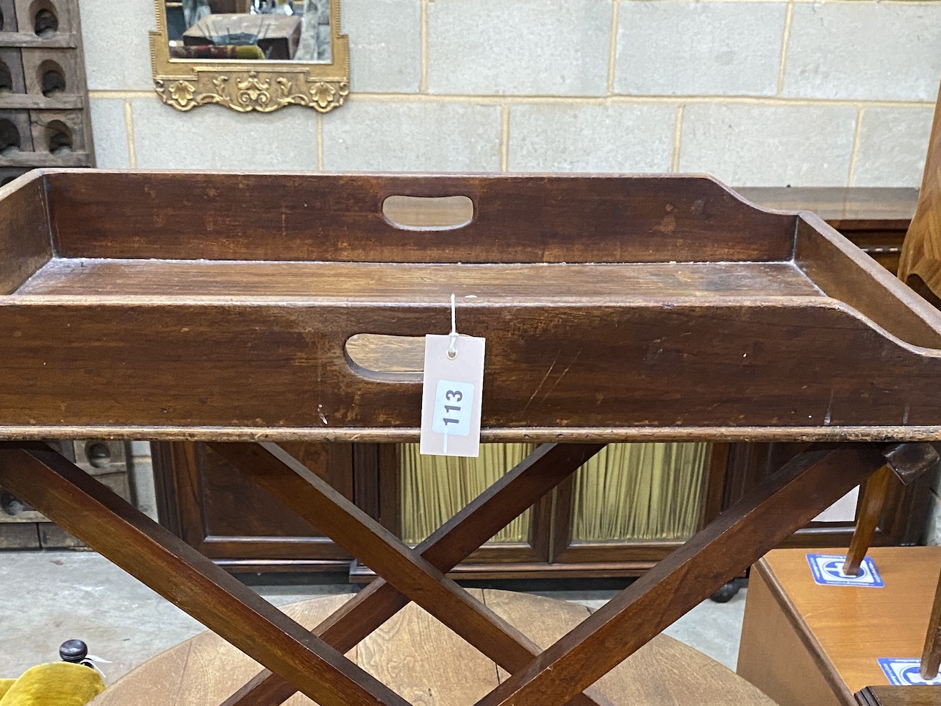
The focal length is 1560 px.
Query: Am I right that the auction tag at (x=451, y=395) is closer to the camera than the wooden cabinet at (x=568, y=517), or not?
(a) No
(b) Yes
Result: b
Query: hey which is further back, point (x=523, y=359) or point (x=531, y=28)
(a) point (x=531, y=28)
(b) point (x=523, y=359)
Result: a
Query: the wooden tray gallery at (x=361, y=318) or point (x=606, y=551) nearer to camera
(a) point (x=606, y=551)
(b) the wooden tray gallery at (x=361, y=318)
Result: b
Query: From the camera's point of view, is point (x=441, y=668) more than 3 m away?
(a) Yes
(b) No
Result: b
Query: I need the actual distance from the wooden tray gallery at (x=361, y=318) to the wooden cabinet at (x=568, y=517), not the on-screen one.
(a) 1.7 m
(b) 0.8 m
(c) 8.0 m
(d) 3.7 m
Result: a
